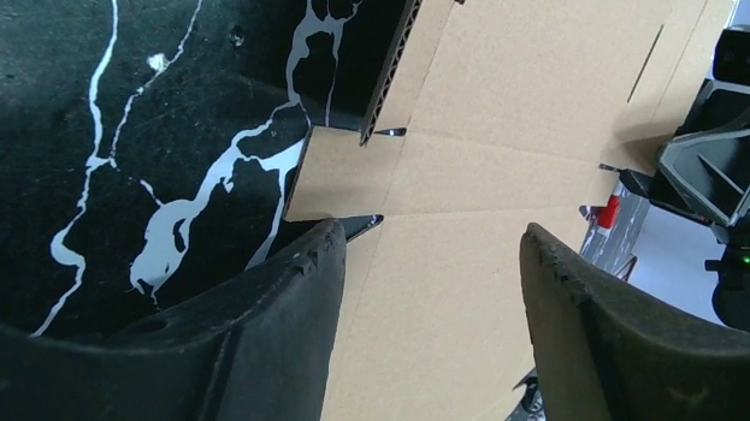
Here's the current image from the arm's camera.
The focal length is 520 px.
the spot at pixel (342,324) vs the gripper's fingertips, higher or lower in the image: Lower.
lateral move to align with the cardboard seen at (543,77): 4.7cm right.
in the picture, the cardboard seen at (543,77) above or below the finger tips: Above.
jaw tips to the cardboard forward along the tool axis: 8.6cm.
